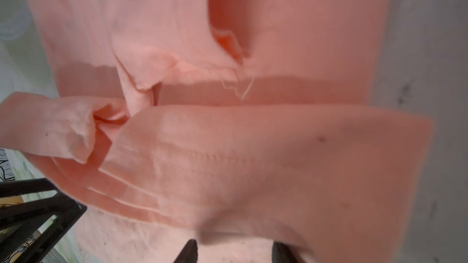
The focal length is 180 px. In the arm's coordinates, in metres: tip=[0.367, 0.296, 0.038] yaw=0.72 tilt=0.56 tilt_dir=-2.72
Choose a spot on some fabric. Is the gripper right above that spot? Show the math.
Fabric: at (170, 95)
Spot straight below the gripper: (241, 236)
Offset right in the picture: about -0.039 m
Offset up in the picture: about 0.071 m
Picture right, in the arm's axes = (cos(yaw), sin(yaw)) = (cos(0.72), sin(0.72)) = (0.752, 0.659)
Picture up, in the arm's axes = (-sin(yaw), cos(yaw)) = (-0.659, 0.752)
Move = offset right * picture right + offset up * picture up = -0.039 * (0.752, 0.659) + 0.071 * (-0.659, 0.752) = (-0.076, 0.028) m
Target = tip + move = (0.367, 0.296) + (-0.076, 0.028) = (0.291, 0.324) m
Length of the move = sqrt((-0.076)^2 + 0.028^2) = 0.081 m
Lined up (within 0.02 m)? 0.081 >= 0.02, so no
